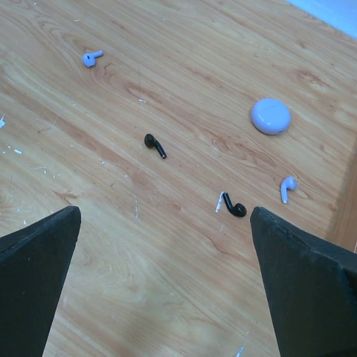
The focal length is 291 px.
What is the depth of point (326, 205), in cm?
33.5
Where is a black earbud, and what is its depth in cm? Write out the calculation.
Position in the image: (156, 145)
Edges: (145, 136), (165, 157)
Apparent size = √((165 − 145)² + (157 − 136)²) = 29 px
Real size ≈ 3.2 cm
Depth = focal length × real size ÷ apparent size = 291 × 3.2 ÷ 29 = 32.1 cm
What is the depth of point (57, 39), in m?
0.381
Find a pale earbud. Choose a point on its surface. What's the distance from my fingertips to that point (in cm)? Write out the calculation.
Where the fingertips would meet: at (164, 214), depth ≈ 14.9 cm
Pale earbud: at (287, 187), depth ≈ 33.0 cm
Forward = object depth − fingertip depth = 33.0 − 14.9 = 18.1 cm
Right of the fingertips ≈ 13.3 cm
Down from the fingertips ≈ -0.7 cm
Straight-line distance = √(forward² + right² + down²) = √(18.1² + 13.3² + (-0.7)²) = 22.5 cm
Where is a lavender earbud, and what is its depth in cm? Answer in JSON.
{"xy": [93, 57], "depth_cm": 36.6}
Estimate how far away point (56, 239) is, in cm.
12.3
